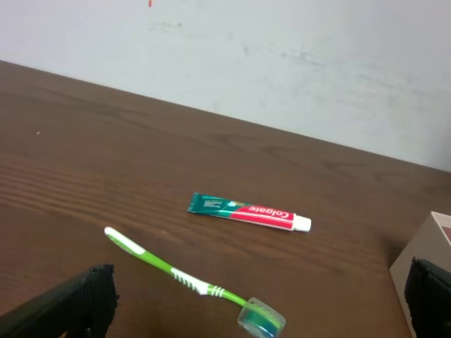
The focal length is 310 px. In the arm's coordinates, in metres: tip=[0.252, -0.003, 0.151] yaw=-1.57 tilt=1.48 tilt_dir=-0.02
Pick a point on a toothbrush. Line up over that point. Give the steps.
Toothbrush: pixel (262, 320)
Spot straight below the gripper: below the image
Offset right in the image ≈ 0.049 m
Offset up in the image ≈ 0.086 m
Image right, in the arm's axes = (cos(yaw), sin(yaw)) = (cos(-1.57), sin(-1.57)) = (0.001, -1.000)
Image up, in the arm's axes = (-sin(yaw), cos(yaw)) = (1.000, 0.001)
Move = offset right × image right + offset up × image up = 0.049 × (0.001, -1.000) + 0.086 × (1.000, 0.001) = (0.086, -0.049) m
New position = tip + move = (0.252, -0.003) + (0.086, -0.049) = (0.338, -0.052) m
Length of the move = √(0.086² + (-0.049)²) = 0.099 m
Lined up before the move (within 0.02 m)? 0.099 ≥ 0.02, so no
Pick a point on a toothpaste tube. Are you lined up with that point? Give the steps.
Toothpaste tube: pixel (209, 206)
Spot straight below the gripper: below the image
Offset right in the image ≈ -0.012 m
Offset up in the image ≈ 0.222 m
Image right, in the arm's axes = (cos(yaw), sin(yaw)) = (cos(-1.57), sin(-1.57)) = (0.001, -1.000)
Image up, in the arm's axes = (-sin(yaw), cos(yaw)) = (1.000, 0.001)
Move = offset right × image right + offset up × image up = -0.012 × (0.001, -1.000) + 0.222 × (1.000, 0.001) = (0.222, 0.012) m
New position = tip + move = (0.252, -0.003) + (0.222, 0.012) = (0.474, 0.009) m
Length of the move = √(0.222² + 0.012²) = 0.222 m
Lined up (within 0.02 m)? 0.222 ≥ 0.02, so no
